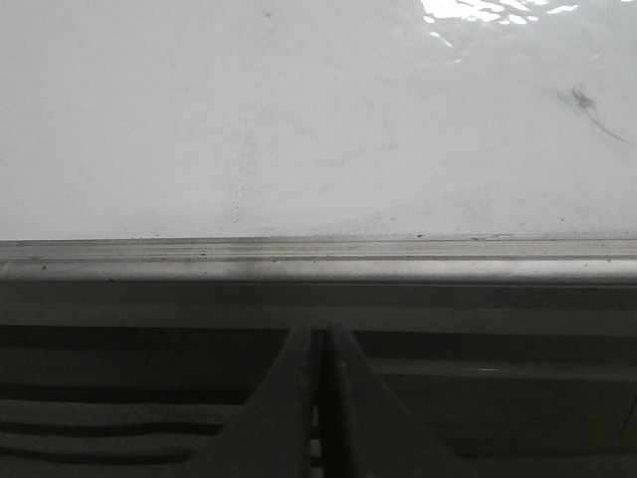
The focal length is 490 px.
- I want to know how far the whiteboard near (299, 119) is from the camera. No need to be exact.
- 218 mm
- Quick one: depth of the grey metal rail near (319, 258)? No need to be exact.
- 212 mm
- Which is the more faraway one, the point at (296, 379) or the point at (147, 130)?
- The point at (147, 130)
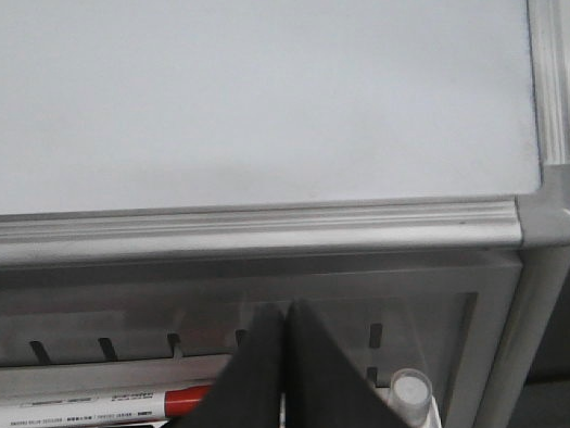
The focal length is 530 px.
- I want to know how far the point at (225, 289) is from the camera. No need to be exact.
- 279 mm
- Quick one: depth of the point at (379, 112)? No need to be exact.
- 206 mm
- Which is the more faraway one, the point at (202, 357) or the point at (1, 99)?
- The point at (202, 357)
